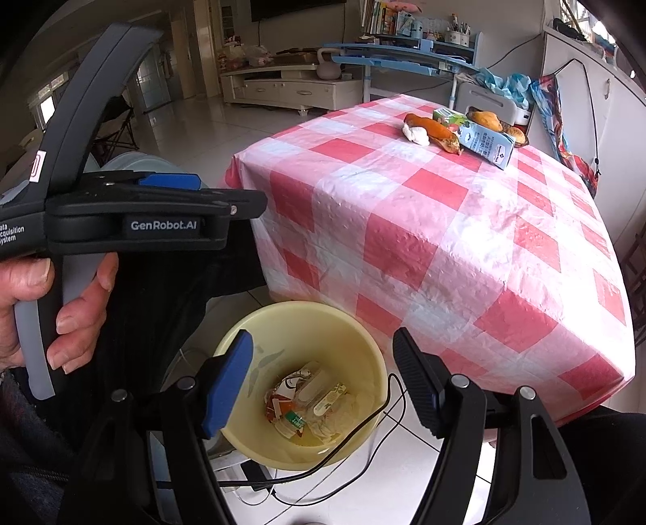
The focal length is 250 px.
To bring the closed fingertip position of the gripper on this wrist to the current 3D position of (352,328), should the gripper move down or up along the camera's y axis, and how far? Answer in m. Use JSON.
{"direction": "down", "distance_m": 0.036}

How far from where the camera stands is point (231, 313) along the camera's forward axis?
615 mm

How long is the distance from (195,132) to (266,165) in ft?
6.931

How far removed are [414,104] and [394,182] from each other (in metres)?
0.382

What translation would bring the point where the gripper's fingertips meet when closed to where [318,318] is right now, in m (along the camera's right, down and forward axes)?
(-0.008, 0.028, 0.206)

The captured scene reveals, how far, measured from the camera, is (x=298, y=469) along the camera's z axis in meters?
0.197

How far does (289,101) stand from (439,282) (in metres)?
1.977

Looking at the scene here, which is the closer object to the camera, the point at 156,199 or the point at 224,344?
the point at 156,199

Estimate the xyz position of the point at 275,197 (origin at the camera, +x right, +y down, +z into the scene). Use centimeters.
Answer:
(-5.0, -7.7, 25.0)

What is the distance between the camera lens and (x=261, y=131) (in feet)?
4.912

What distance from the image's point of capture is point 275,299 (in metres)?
0.424

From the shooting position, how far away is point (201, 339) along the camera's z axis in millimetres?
565

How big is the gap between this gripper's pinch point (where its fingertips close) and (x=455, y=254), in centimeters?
10.6

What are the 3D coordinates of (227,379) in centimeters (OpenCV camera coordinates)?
(-3.6, 4.1, 8.2)

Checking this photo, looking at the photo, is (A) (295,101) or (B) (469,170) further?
(A) (295,101)

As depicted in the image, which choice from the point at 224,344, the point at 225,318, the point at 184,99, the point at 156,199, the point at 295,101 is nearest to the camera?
the point at 156,199

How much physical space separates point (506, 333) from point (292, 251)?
9.79 inches

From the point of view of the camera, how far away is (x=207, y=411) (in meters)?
0.064

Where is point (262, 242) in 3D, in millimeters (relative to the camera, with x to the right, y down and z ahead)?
(-83, -39, 326)

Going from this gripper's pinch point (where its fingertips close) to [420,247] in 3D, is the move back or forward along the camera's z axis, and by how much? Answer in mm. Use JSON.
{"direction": "forward", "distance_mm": 40}

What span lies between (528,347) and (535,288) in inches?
1.99

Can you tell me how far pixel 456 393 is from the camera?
68 mm

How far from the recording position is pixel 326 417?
411 millimetres

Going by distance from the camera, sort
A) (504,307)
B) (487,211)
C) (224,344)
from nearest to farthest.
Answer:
(504,307) → (487,211) → (224,344)

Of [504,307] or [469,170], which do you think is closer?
[504,307]

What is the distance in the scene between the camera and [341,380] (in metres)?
0.448

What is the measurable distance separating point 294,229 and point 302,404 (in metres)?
0.336
